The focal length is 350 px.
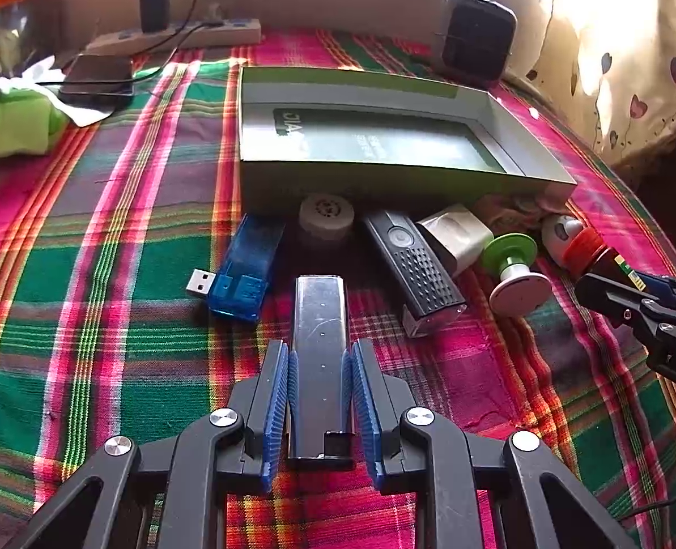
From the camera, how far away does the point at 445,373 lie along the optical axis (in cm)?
14.6

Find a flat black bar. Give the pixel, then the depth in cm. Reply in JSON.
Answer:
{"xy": [321, 328], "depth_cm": 12.8}

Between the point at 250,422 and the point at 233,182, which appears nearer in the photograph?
the point at 250,422

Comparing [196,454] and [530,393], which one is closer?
[196,454]

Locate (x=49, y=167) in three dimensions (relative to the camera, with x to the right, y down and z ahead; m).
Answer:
(-0.216, -0.079, 0.187)

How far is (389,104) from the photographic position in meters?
0.293

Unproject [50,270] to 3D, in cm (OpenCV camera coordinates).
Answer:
(-15.2, 0.0, 13.9)

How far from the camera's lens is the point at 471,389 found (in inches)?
5.61

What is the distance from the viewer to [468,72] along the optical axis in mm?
410

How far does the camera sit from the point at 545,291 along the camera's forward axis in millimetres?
154

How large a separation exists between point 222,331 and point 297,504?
0.252 feet

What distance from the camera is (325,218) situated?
166mm

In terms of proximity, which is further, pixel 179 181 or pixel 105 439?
pixel 179 181

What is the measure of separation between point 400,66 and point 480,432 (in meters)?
0.462

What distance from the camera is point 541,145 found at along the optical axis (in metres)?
0.247

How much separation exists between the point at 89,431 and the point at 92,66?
0.375m

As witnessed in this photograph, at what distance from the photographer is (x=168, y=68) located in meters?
0.314

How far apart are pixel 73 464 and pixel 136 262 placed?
0.102 metres
